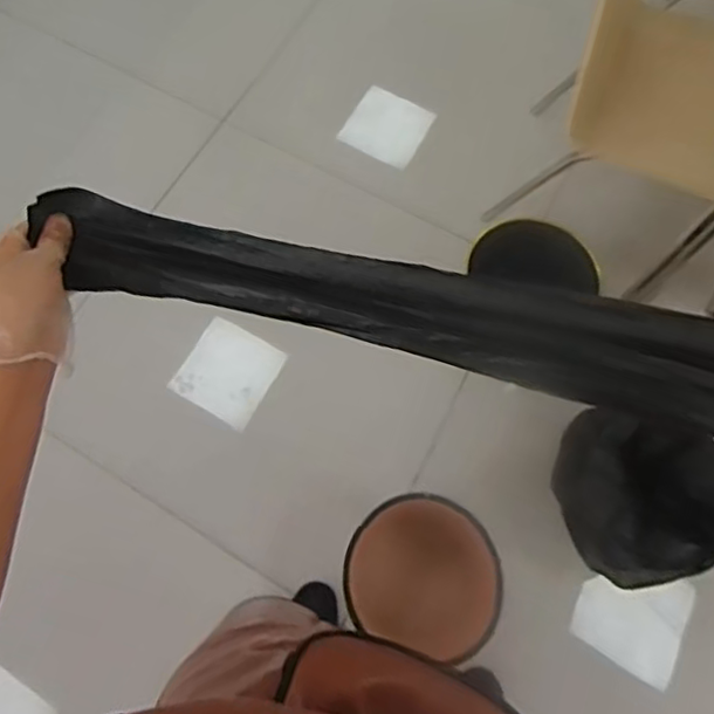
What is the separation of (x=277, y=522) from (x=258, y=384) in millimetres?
261

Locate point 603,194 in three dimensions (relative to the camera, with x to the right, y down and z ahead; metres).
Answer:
(0.528, -0.353, 1.494)

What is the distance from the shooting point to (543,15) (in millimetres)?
1661

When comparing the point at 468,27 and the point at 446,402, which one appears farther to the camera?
the point at 468,27

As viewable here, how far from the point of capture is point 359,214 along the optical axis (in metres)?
1.454

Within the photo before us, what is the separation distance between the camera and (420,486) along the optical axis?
1404 millimetres

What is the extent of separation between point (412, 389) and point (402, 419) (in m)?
0.063

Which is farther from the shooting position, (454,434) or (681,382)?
(454,434)

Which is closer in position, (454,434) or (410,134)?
(454,434)

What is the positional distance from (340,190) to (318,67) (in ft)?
1.289

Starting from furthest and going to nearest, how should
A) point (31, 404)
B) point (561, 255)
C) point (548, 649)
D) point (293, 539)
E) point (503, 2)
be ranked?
1. point (548, 649)
2. point (503, 2)
3. point (293, 539)
4. point (561, 255)
5. point (31, 404)

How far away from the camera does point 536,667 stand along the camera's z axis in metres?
2.044

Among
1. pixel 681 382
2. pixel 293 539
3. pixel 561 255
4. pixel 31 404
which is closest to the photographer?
pixel 681 382

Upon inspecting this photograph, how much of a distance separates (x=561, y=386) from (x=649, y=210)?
3.858 ft

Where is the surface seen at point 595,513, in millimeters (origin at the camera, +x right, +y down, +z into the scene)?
(364, 225, 1168)

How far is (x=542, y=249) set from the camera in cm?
117.9

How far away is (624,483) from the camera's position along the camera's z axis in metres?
1.168

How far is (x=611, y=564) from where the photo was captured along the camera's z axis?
116.9 cm

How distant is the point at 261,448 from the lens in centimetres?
149.5

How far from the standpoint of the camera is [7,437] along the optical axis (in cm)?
47.5

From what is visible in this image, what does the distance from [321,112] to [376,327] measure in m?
1.351

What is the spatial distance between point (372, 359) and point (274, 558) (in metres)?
0.415

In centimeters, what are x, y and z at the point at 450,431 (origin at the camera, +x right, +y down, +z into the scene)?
(18.0, 12.9, 143.4)
